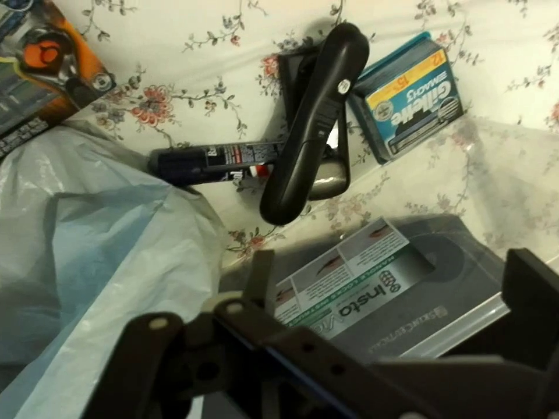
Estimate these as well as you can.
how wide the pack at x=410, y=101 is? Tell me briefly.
Approximately 100 mm.

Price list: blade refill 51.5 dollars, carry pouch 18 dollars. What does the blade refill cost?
The blade refill costs 51.5 dollars.

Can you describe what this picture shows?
A dark gripper reaches over a floral-patterned cloth holding a plastic bag, a Gillette pack, a marker-like item, a long black object and some other packaged goods.

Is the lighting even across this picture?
No, the upper part is brighter while the bottom is dark and shadowy.

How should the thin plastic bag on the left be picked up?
Pinch a fold gently

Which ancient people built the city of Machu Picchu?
The Inca built Machu Picchu.

